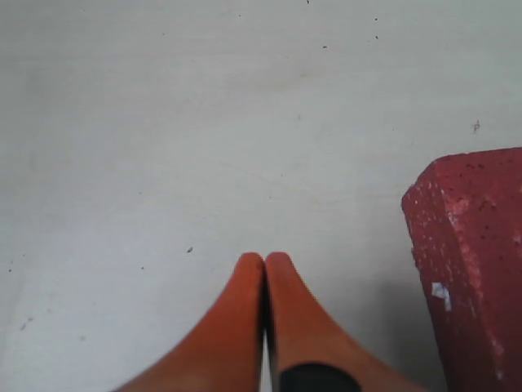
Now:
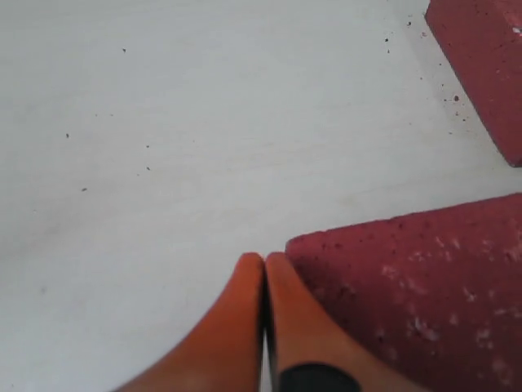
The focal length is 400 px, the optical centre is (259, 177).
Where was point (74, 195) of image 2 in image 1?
[316, 50]
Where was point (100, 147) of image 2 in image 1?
[335, 15]
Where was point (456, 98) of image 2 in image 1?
out of view
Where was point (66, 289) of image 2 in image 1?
[316, 118]
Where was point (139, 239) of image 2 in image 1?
[371, 91]
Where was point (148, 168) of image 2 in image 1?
[376, 37]
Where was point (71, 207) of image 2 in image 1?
[315, 59]
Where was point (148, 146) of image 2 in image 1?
[375, 19]
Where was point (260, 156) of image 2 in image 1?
[478, 40]
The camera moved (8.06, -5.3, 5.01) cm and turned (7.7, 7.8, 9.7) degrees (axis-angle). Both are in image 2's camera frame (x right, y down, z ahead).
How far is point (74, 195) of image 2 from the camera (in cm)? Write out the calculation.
Match in image 1: (316, 50)
Lens distortion: small
Without the rotation = (316, 50) rotated by (-7.7, -7.8, -9.7) degrees = (244, 105)
Parallax in x = 244 - 74 = 170 px
Pixels from centre = 244 - 259 = -15 px
Depth = (focal length × move right - pixels from centre × move ahead) / parallax = (400 × 8.06 - (-15) × 5.01) / 170 = (3224 - (-75.15)) / 170 = 3299.15 / 170 = 19.4 cm
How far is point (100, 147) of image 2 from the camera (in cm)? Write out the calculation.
Match in image 1: (335, 15)
Lens distortion: small
Without the rotation = (335, 15) rotated by (-7.7, -7.8, -9.7) degrees = (255, 71)
Parallax in x = 255 - 100 = 155 px
Pixels from centre = 255 - 259 = -4 px
Depth = (focal length × move right - pixels from centre × move ahead) / parallax = (400 × 8.06 - (-4) × 5.01) / 155 = (3224 - (-20.04)) / 155 = 3244.04 / 155 = 20.9 cm
